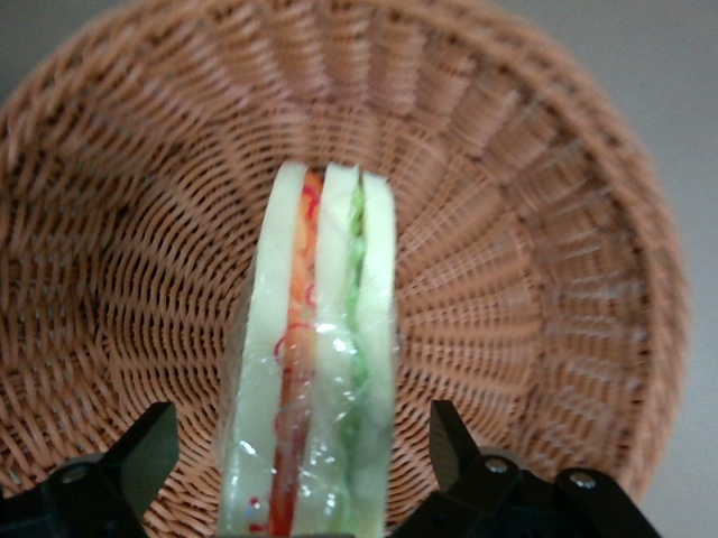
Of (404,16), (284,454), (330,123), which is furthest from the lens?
(330,123)

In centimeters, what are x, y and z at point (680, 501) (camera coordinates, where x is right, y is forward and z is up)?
(17.6, 24.0, -12.6)

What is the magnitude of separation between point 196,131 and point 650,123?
214mm

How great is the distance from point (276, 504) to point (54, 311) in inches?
5.87

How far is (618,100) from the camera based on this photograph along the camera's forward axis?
20.8cm

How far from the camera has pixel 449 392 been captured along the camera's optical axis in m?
0.219

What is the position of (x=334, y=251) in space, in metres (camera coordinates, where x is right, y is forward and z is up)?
(-0.010, 0.153, 0.008)

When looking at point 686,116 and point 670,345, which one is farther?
point 686,116

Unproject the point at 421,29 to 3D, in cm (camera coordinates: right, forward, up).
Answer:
(2.1, 15.4, 8.7)

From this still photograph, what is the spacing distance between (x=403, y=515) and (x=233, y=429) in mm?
148

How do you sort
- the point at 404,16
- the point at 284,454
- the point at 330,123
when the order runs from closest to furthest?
1. the point at 284,454
2. the point at 404,16
3. the point at 330,123

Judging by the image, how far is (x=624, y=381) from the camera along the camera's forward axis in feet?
0.594

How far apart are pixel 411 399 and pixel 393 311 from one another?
0.280 ft

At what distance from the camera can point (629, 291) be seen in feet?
0.569

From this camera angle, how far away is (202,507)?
0.728 ft

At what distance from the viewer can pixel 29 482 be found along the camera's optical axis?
18.8cm

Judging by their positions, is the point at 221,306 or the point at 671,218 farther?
the point at 221,306

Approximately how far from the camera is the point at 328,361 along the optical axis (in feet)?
0.439

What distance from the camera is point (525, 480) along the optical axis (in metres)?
0.106

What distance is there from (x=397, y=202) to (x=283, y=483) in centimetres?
12.9

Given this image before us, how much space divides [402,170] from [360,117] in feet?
0.099

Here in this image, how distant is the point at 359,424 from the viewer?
132mm

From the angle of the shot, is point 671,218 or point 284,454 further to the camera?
point 671,218
